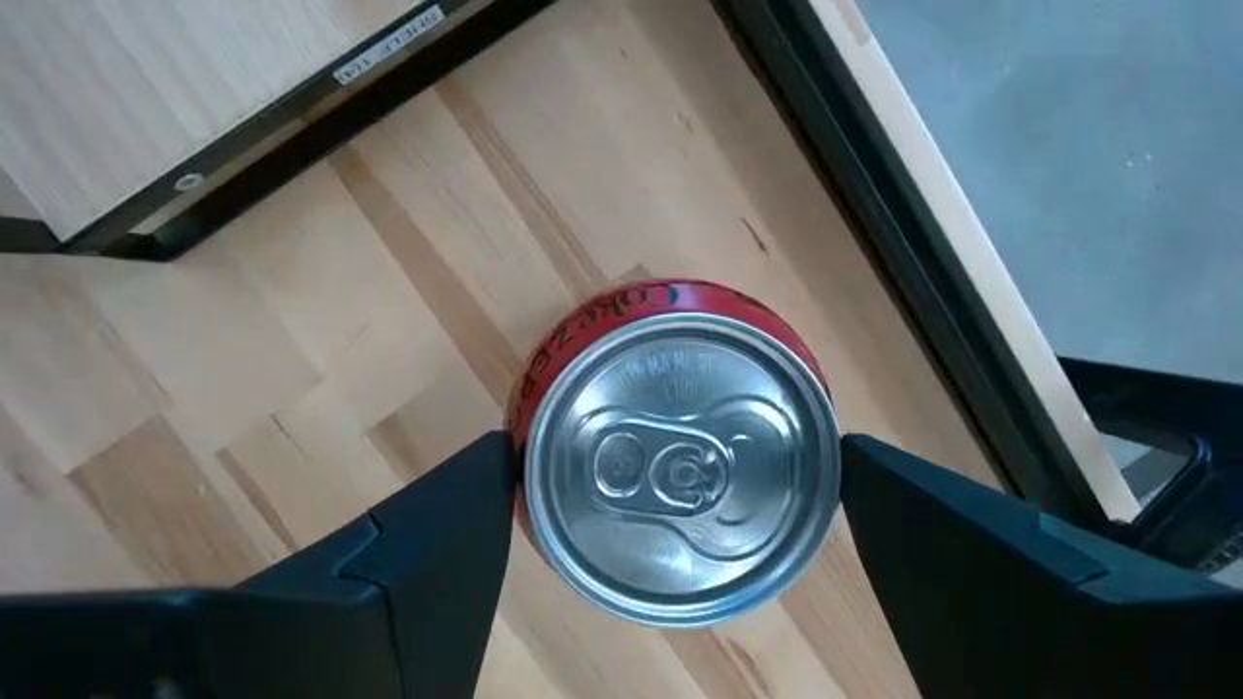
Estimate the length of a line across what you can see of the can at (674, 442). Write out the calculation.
Real size ≈ 6.2 cm
Edges: (654, 280), (698, 626)
Apparent size = √((698 - 654)² + (626 - 280)²) = 349 px
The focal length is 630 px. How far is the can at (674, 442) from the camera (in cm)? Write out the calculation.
Depth = focal length × real size / apparent size = 630 × 6.2 / 349 = 11.2 cm
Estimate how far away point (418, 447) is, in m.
0.224
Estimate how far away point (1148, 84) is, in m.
1.094
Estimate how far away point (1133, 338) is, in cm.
114.4
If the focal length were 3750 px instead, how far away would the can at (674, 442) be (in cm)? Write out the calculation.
Depth = focal length × real size / apparent size = 3750 × 6.2 / 349 = 66.6 cm
